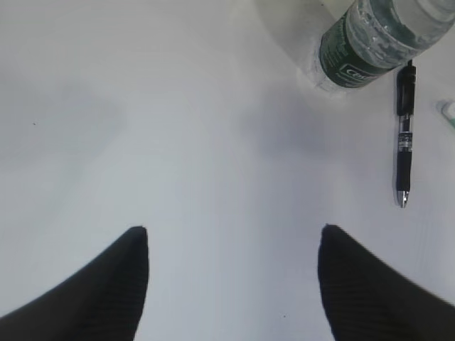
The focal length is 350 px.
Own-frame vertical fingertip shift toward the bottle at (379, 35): up
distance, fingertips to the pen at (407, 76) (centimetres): 30.5
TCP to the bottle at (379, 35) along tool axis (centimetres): 15.1
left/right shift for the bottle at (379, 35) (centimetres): right by 9.9
